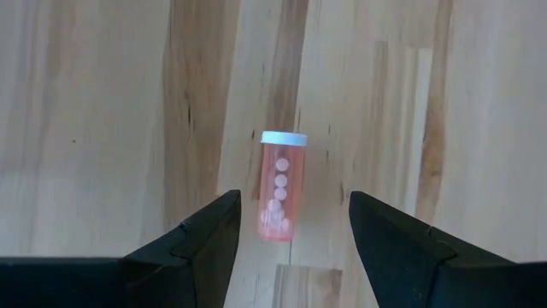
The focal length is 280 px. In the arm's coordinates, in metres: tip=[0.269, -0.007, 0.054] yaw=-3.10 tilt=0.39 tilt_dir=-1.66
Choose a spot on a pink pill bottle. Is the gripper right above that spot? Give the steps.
Pink pill bottle: pixel (282, 178)
Going straight down, the gripper lands at: (286, 190)
Error right in the picture ≈ -0.003 m
Error up in the picture ≈ 0.007 m
Picture right, in the arm's axes = (cos(yaw), sin(yaw)) = (cos(-3.10), sin(-3.10)) = (-0.999, -0.042)
Picture up, in the arm's axes = (-sin(yaw), cos(yaw)) = (0.042, -0.999)
Move = error right × picture right + error up × picture up = -0.003 × (-0.999, -0.042) + 0.007 × (0.042, -0.999) = (0.003, -0.007) m
Goal = tip + move = (0.269, -0.007) + (0.003, -0.007) = (0.272, -0.014) m
Length of the move = √(0.003² + (-0.007)²) = 0.008 m
Lined up (within 0.02 m)? 0.008 < 0.02, so yes
